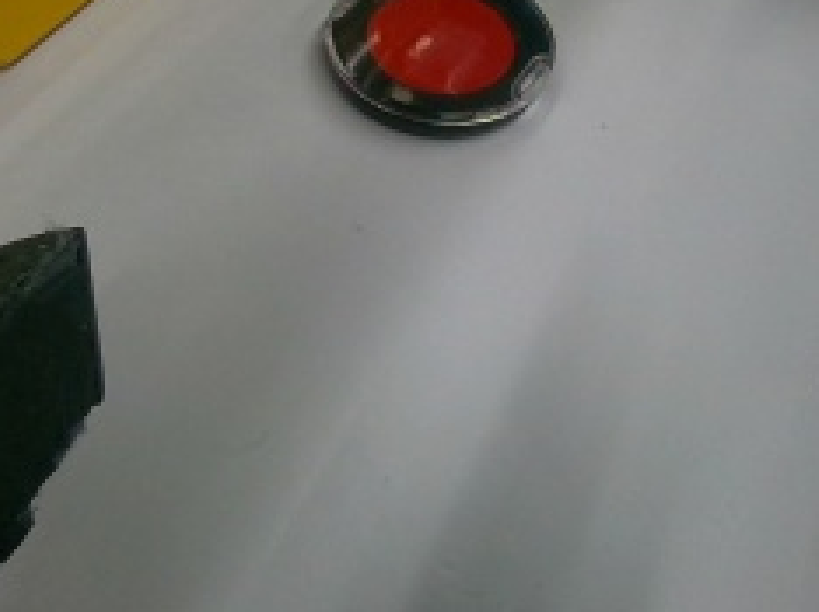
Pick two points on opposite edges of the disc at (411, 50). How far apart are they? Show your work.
Physical size ~ 6.1 cm
Endpoints: (327, 50), (554, 50)
Apparent size = 554 - 327 = 227 px
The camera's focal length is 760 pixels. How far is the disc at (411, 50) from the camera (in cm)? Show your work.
Distance from the camera = focal length * physical size / apparent size = 760 * 6.1 / 227 = 20.4 cm
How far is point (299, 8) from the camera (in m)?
0.219
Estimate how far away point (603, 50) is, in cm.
21.7
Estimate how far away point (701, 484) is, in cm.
14.7
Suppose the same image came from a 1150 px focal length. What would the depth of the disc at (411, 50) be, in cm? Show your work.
Distance from the camera = focal length * physical size / apparent size = 1150 * 6.1 / 227 = 30.9 cm
